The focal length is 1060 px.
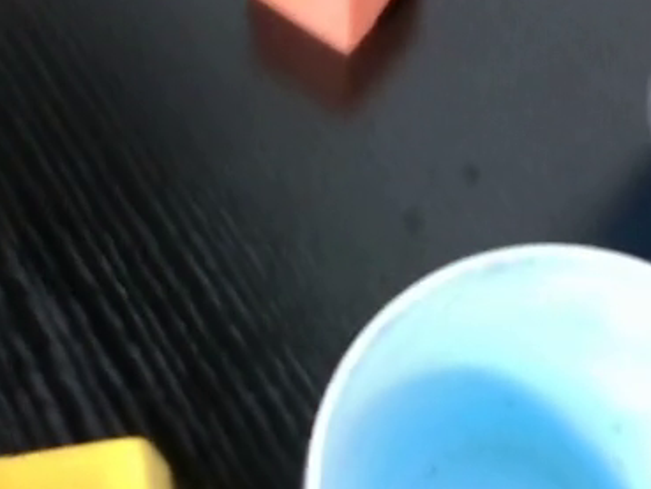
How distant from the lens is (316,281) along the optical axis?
11.16 inches

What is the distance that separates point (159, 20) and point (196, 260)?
77 mm

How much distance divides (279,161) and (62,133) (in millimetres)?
61

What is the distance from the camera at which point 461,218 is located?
29.3 centimetres

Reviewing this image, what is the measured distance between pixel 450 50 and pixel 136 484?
160 mm

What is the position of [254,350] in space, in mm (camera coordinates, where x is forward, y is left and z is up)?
(276, 18, -28)

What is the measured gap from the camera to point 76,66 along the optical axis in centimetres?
30.8

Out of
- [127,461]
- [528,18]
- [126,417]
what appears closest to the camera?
[127,461]

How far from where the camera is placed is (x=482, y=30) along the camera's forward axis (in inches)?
12.50

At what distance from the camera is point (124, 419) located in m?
0.268

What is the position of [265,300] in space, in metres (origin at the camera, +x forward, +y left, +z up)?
(0.282, 0.016, -0.015)

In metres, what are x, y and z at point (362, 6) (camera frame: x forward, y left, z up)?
(0.305, -0.011, 0.068)

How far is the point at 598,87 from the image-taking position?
311 millimetres

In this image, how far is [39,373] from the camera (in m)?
0.272

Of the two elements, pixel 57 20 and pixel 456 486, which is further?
pixel 57 20

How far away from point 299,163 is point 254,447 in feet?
0.266

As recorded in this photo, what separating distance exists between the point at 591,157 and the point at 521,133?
0.021 metres

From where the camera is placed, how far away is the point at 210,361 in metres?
0.275

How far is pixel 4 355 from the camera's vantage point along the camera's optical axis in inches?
10.79

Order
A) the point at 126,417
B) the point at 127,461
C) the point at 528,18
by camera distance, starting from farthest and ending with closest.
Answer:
1. the point at 528,18
2. the point at 126,417
3. the point at 127,461

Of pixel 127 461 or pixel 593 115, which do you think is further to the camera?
pixel 593 115

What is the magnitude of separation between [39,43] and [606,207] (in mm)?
167

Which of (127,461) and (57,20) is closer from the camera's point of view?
(127,461)
